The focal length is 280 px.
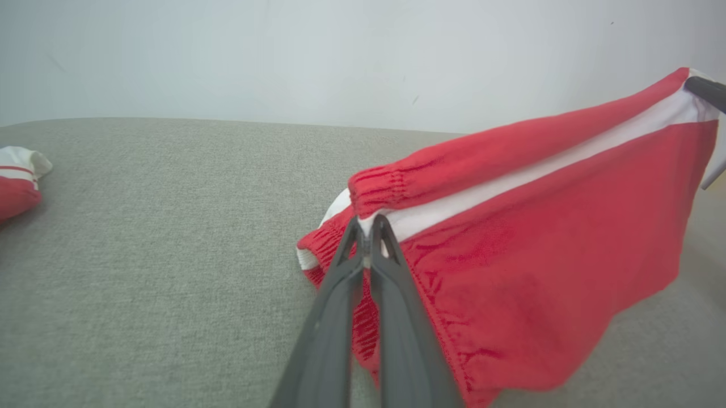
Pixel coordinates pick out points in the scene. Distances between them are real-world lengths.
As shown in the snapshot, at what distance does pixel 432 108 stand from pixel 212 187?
50.6cm

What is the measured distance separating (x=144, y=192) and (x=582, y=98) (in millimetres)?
855

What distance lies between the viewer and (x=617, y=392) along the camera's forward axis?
159 mm

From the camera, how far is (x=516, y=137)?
0.139m

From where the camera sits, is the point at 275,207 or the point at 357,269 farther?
the point at 275,207

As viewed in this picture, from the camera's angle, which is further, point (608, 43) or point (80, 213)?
point (608, 43)

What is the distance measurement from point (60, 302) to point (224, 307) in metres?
0.088

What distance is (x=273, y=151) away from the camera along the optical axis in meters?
0.292

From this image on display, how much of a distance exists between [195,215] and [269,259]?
0.071 m

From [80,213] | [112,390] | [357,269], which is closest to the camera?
[357,269]

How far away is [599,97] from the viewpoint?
25.13 inches

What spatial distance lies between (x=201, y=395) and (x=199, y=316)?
0.040 meters

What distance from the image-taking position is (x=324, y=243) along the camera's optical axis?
0.146 meters

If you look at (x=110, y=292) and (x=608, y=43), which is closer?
(x=110, y=292)

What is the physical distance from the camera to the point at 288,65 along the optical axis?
0.493 metres

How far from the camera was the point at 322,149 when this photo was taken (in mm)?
314

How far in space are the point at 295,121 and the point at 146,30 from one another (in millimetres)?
273

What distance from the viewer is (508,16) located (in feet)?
1.649

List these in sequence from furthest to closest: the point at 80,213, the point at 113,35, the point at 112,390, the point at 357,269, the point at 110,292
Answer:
the point at 113,35 > the point at 80,213 > the point at 110,292 > the point at 112,390 > the point at 357,269

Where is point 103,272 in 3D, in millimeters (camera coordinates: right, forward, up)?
(-155, 156, -33)

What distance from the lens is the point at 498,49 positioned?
0.538 meters

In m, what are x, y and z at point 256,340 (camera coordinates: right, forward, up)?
(-0.058, 0.145, -0.066)

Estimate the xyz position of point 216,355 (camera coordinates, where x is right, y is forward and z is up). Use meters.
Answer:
(-0.075, 0.136, -0.070)
